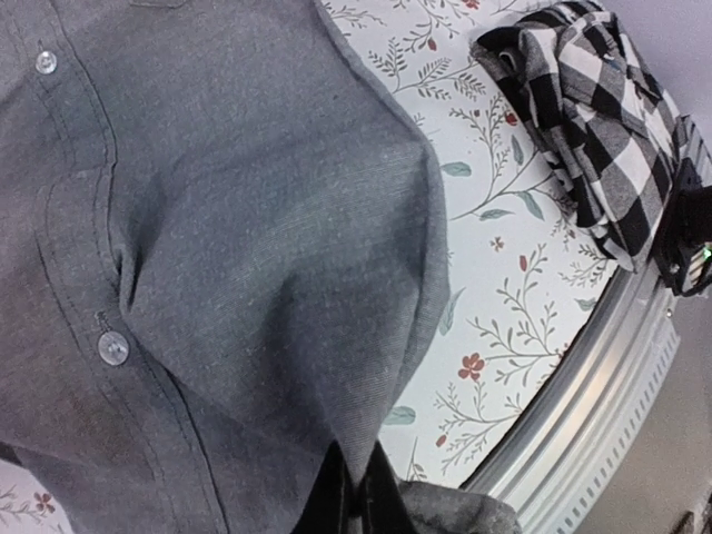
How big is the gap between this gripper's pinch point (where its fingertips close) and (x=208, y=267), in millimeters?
94

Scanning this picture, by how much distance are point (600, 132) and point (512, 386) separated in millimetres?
197

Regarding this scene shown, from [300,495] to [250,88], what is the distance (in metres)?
0.203

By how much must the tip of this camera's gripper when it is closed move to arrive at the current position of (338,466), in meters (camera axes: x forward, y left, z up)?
(-0.016, 0.003, 0.006)

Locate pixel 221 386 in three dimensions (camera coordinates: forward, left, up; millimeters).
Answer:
(145, 54, -51)

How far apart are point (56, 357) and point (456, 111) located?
10.91 inches

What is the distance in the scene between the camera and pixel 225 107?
17.6 centimetres

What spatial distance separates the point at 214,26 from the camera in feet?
0.580

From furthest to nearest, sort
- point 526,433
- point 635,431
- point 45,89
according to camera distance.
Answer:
point 635,431, point 526,433, point 45,89

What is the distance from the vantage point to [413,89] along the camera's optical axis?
22.9 cm

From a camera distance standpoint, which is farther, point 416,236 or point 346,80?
point 346,80

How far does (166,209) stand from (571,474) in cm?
33.6

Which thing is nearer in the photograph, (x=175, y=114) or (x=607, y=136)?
(x=175, y=114)

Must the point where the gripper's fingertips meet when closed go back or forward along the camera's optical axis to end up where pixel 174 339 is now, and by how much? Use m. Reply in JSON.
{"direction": "forward", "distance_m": 0.049}

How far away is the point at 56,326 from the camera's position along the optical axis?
143 mm

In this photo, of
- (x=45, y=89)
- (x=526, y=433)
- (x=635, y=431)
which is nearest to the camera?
(x=45, y=89)

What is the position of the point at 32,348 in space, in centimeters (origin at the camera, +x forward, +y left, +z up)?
(13.7, 15.7, -4.2)

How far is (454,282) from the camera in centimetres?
22.2

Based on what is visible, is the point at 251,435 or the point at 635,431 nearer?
the point at 251,435

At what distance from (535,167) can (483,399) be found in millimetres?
170

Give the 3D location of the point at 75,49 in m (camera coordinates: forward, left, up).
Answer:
(0.150, 0.156, 0.119)

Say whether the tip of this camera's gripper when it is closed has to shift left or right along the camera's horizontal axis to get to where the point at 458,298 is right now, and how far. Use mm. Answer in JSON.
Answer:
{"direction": "right", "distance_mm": 63}

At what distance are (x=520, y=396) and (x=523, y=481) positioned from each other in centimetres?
6.8

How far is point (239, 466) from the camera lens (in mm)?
157

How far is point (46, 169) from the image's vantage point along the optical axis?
0.486ft

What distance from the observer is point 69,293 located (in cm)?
14.5

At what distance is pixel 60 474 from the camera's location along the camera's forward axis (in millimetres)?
136
